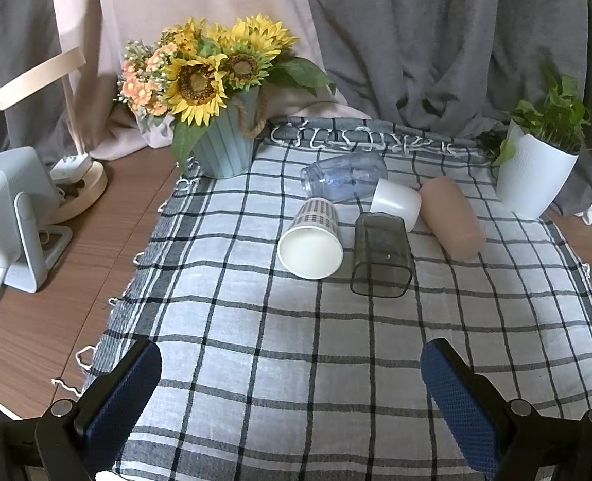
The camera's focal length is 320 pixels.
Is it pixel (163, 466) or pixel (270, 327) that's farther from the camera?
pixel (270, 327)

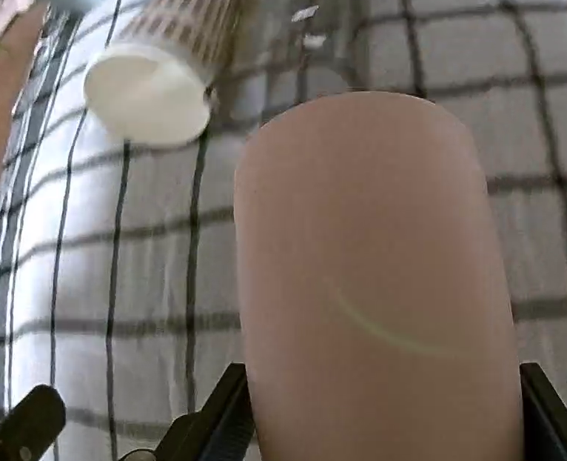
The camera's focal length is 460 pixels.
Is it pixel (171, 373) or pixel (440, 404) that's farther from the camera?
pixel (171, 373)

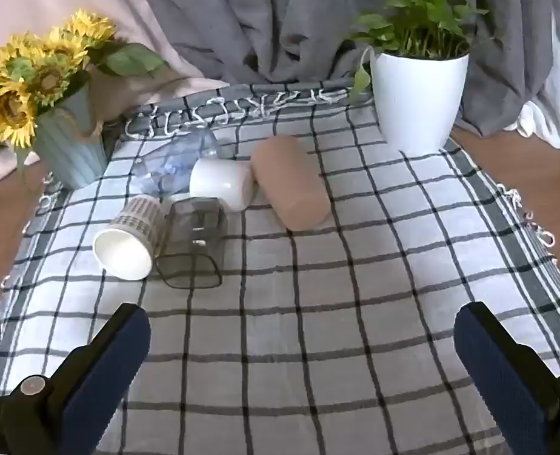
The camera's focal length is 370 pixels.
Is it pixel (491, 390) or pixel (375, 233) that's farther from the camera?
pixel (375, 233)

